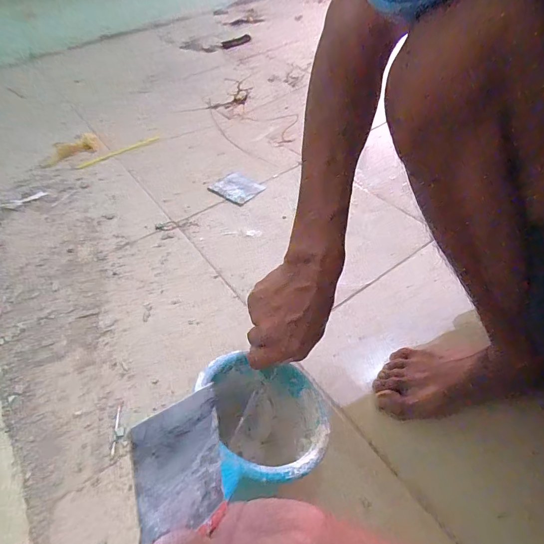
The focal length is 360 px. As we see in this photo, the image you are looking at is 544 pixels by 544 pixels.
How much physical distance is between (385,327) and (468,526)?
0.880 feet

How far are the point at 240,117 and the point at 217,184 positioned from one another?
0.432 metres

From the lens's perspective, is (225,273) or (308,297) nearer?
(308,297)

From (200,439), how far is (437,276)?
1.697 ft

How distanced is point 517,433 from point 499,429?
1.7 centimetres

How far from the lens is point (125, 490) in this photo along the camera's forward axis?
44.1 centimetres

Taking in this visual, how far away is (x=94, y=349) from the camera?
0.583m

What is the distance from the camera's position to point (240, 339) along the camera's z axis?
0.592 meters

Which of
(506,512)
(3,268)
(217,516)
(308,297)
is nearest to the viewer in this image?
(217,516)

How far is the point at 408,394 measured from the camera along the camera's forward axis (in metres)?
0.476

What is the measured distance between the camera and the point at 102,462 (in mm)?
464

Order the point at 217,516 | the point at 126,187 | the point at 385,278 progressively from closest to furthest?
the point at 217,516
the point at 385,278
the point at 126,187

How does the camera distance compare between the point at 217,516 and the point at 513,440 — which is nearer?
the point at 217,516

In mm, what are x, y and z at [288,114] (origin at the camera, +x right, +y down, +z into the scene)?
(55, -518, 1168)

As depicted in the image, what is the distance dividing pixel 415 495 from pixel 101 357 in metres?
0.488

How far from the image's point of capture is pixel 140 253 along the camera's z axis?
0.738m

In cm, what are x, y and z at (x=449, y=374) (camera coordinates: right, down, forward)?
(23.6, 13.6, 47.2)

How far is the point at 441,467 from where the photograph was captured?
427mm

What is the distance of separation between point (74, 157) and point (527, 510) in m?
1.206

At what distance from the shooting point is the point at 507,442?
0.416 metres

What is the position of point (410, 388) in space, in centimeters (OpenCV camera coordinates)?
(18.8, 15.7, 47.9)

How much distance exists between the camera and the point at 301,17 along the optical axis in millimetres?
1828

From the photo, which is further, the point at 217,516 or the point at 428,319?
the point at 428,319
